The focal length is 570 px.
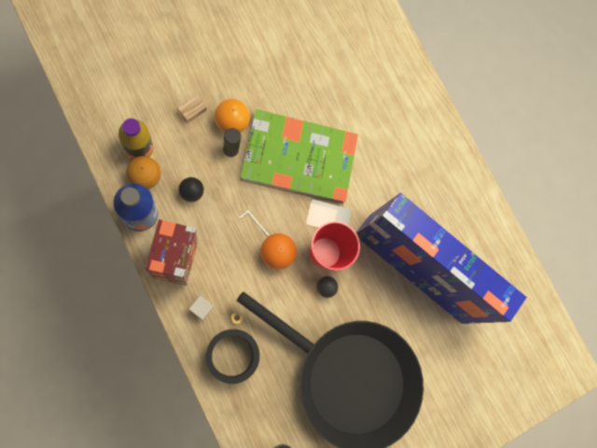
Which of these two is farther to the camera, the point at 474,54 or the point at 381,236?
the point at 474,54

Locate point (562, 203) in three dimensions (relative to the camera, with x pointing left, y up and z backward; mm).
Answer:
(-1009, 77, -2173)

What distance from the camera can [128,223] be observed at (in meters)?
1.03

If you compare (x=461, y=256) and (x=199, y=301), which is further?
(x=199, y=301)

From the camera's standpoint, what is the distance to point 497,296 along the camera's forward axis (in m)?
0.98

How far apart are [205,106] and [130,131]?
19.0 centimetres

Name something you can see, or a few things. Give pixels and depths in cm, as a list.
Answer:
- book (299, 157): 115.6 cm
- ball (191, 189): 108.3 cm
- card (326, 214): 116.6 cm
- cylinder (231, 142): 107.5 cm

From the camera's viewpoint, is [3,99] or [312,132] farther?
[3,99]

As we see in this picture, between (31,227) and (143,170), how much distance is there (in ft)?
3.23

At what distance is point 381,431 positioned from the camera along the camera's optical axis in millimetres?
1089

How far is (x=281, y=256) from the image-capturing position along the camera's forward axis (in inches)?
42.18

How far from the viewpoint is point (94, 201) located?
190.0 centimetres

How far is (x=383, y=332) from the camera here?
1.11m

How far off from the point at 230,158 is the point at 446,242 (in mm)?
460

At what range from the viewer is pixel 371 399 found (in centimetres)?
110.7

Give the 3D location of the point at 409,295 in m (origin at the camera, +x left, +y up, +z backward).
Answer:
(-0.226, -0.146, -1.162)

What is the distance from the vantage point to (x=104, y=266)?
186.6 centimetres

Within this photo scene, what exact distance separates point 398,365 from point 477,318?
0.18m
